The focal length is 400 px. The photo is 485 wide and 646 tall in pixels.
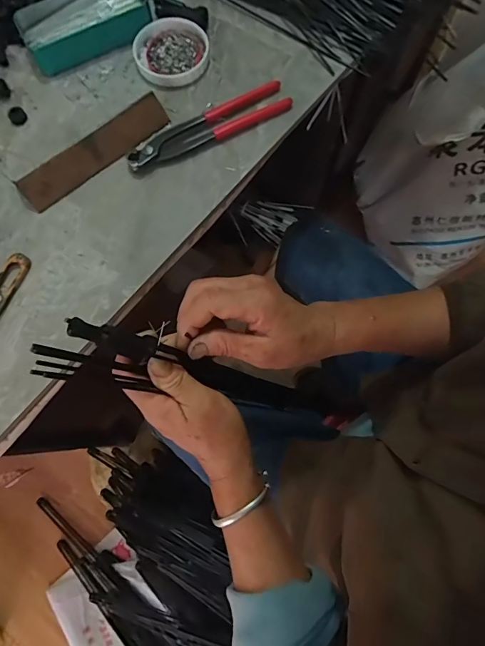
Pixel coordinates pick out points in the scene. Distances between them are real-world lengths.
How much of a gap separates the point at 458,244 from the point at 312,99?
82.5cm

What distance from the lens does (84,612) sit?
101.6cm

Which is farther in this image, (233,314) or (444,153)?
(444,153)

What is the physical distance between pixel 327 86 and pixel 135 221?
28.5 centimetres

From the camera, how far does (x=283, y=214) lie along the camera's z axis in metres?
1.25

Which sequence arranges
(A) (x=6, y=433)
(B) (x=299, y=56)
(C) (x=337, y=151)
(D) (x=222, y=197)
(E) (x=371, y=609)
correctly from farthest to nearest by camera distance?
(C) (x=337, y=151) > (B) (x=299, y=56) > (D) (x=222, y=197) > (A) (x=6, y=433) > (E) (x=371, y=609)

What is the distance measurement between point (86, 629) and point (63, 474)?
0.38 meters

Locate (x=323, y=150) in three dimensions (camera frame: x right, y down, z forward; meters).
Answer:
(0.215, -0.458, 1.068)

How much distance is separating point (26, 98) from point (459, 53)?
0.88 m

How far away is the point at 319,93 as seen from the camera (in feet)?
1.57

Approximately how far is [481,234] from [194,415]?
1.10 metres

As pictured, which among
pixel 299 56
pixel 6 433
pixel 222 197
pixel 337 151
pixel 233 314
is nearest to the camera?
pixel 233 314

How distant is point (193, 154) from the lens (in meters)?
0.46

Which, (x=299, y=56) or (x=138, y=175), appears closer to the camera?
(x=138, y=175)

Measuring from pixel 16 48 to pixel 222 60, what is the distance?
0.860ft

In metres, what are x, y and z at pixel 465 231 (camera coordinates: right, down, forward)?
(0.609, -0.250, 1.097)

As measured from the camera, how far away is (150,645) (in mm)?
1008

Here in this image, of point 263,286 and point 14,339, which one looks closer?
point 263,286

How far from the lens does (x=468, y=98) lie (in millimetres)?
801

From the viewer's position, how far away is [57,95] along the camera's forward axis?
0.49 metres

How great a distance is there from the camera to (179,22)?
1.626ft

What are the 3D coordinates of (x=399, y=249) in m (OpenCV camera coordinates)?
(0.456, -0.212, 1.164)

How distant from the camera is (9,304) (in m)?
0.42
